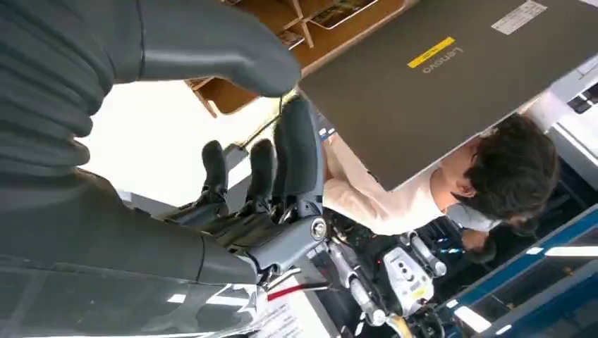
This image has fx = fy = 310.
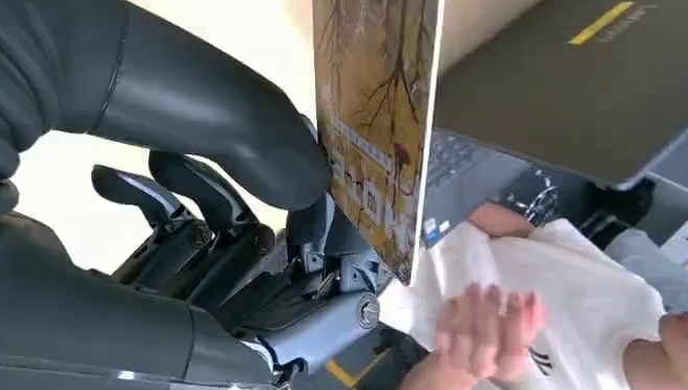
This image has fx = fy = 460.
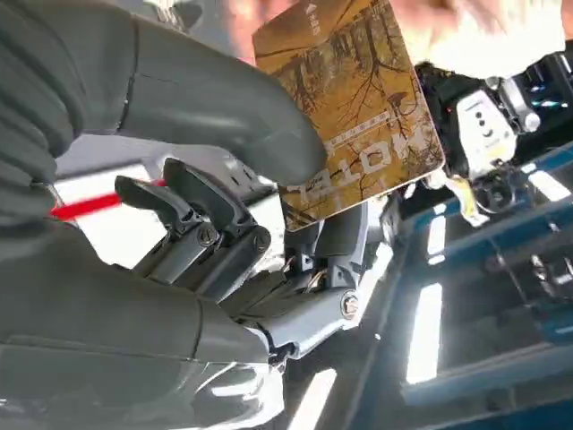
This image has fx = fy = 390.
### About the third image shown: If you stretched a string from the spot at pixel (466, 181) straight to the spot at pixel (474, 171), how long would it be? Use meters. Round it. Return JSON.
{"answer_m": 0.1}

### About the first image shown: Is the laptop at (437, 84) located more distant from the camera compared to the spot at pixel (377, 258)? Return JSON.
{"answer": false}

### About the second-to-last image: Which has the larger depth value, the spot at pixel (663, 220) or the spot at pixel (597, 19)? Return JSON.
{"answer": "spot at pixel (663, 220)"}

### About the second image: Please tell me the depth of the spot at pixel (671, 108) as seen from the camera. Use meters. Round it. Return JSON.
{"answer_m": 0.3}

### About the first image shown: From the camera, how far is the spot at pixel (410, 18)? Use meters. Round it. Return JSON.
{"answer_m": 0.5}

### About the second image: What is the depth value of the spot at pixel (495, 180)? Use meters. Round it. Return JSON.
{"answer_m": 0.7}

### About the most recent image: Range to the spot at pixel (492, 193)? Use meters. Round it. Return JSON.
{"answer_m": 1.9}

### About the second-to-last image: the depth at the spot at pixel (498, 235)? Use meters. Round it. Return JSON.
{"answer_m": 1.0}

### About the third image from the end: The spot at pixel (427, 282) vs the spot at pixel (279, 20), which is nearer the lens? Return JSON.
{"answer": "spot at pixel (279, 20)"}

